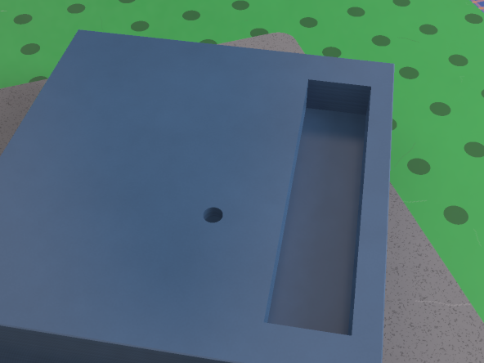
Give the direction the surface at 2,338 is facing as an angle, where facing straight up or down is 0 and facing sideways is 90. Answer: Approximately 90°
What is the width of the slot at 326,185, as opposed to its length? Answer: Approximately 3.5 cm
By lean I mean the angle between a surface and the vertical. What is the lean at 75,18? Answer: Approximately 90°
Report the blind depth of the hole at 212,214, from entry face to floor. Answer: Approximately 0.6 cm
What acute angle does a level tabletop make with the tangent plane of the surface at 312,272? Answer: Approximately 0°
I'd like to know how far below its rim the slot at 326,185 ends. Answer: Approximately 2.1 cm
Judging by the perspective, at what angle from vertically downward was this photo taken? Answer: Approximately 42°
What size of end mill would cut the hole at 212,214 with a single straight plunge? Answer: Approximately 0.9 cm
